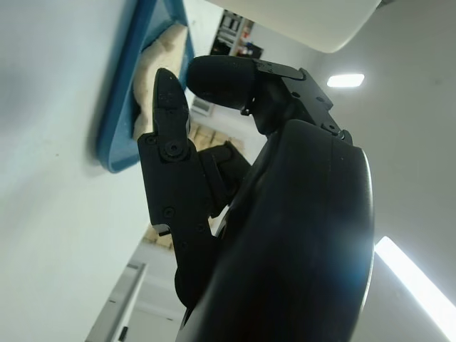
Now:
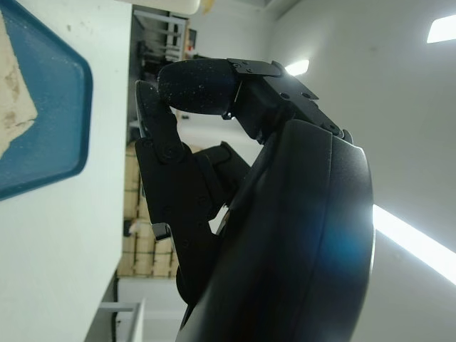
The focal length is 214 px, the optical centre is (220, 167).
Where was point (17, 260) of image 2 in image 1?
[115, 206]
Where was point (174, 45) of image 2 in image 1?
[231, 30]
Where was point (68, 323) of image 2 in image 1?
[116, 264]
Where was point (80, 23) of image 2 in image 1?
[199, 18]
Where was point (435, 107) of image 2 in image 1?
out of view
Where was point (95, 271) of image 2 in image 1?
[139, 227]
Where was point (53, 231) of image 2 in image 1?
[134, 188]
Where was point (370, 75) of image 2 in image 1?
[426, 109]
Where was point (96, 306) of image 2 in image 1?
[130, 257]
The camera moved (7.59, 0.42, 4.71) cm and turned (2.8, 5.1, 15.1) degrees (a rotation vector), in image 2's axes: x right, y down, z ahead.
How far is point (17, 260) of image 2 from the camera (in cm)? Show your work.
Match in image 1: (115, 206)
Lens distortion: too large to triangulate
Depth by eye ≈ 22.9 cm
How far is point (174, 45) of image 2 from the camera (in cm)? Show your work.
Match in image 1: (231, 30)
Lens distortion: small
With the camera's turn undone = (231, 30) rotated by (-2.8, -5.1, -15.1) degrees = (178, 48)
Parallax in x = 178 − 174 = 4 px, too small to triangulate
Depth by eye ≈ 368.2 cm
